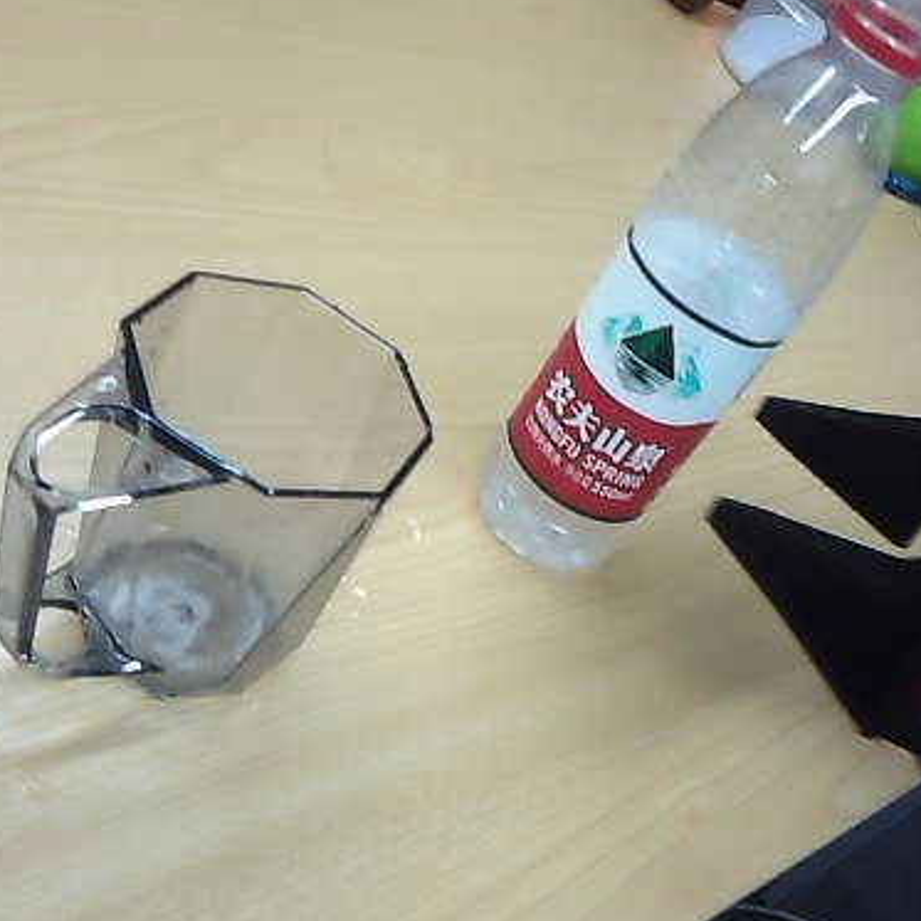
### I want to know how far the bottle is from the camera. (in cm) Return JSON.
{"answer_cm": 33.1}

### Checking: how far is the mug from my camera right now? (in cm) Return JSON.
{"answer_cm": 25.9}

### Tell me the width of the mug in the real world. (in cm) Return JSON.
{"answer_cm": 8.8}

